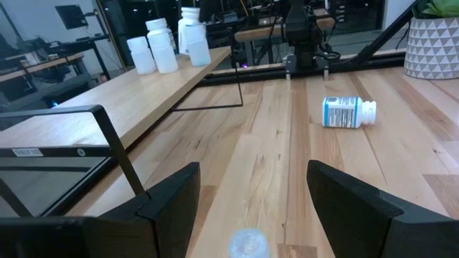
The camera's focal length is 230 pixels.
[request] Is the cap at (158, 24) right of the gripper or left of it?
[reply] left
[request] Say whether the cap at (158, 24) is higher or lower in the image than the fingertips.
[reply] higher
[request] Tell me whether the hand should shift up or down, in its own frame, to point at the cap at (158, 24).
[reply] up
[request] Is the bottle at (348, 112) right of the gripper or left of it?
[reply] right
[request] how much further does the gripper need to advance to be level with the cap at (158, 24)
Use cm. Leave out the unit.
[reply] 32.7
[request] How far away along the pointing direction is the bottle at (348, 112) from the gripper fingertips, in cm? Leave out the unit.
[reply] 28.4
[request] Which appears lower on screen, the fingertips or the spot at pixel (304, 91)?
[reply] the fingertips
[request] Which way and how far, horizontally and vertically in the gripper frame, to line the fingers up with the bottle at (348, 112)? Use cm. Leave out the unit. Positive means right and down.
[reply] [18.6, 4.8]
